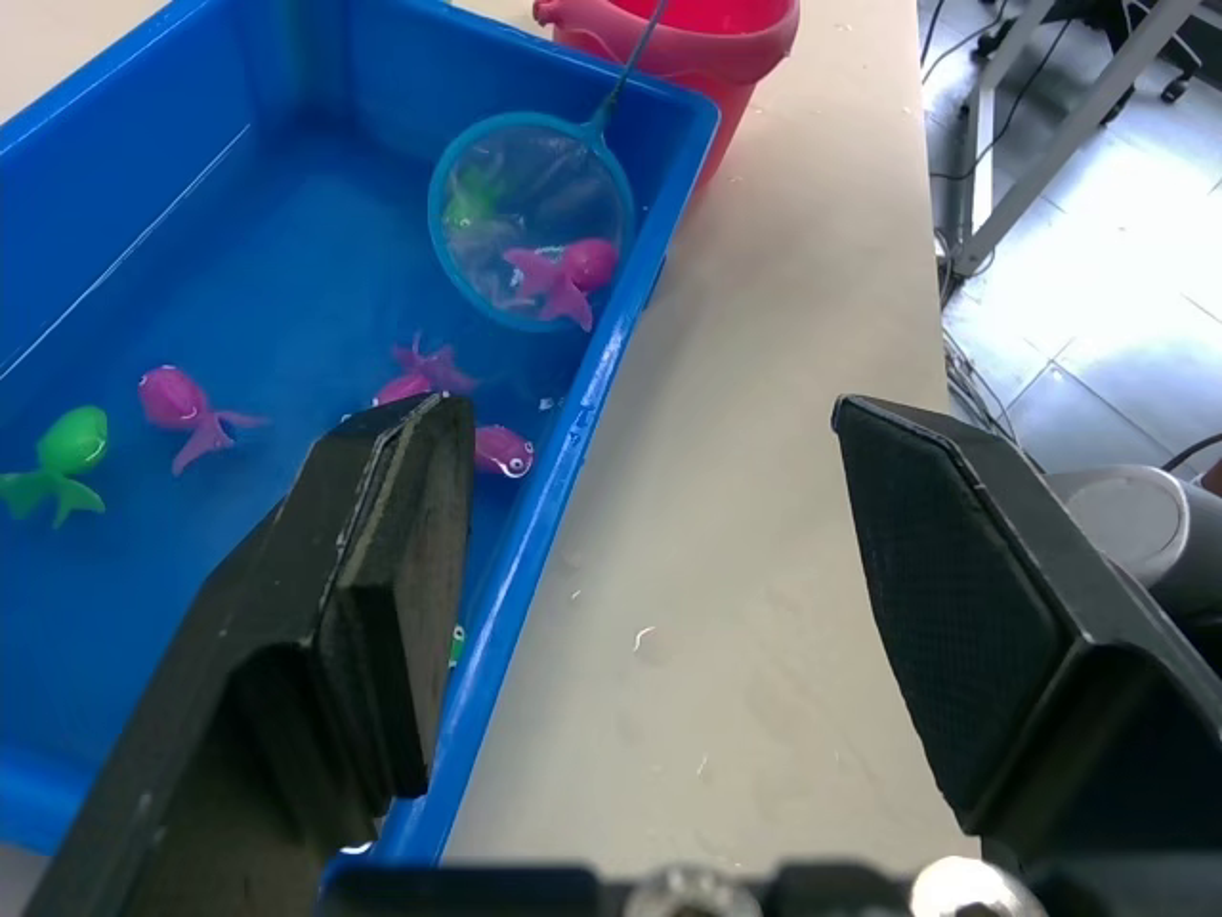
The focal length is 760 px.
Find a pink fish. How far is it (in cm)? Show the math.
Location: (172, 400)
Edges: (177, 367), (220, 448)
Size in the image = √((220 - 177)² + (448 - 367)²) = 92 px
Actual size ≈ 3.0 cm
Depth = focal length · actual size / size in the image = 760 · 3.0 / 92 = 24.8 cm
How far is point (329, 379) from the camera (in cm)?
26.3
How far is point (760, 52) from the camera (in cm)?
29.8
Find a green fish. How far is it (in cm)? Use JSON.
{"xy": [73, 444], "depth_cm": 21.9}
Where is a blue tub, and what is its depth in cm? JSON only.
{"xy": [214, 191], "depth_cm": 28.1}
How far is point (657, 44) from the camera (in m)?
0.282
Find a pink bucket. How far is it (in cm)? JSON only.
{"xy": [711, 46], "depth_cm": 28.8}
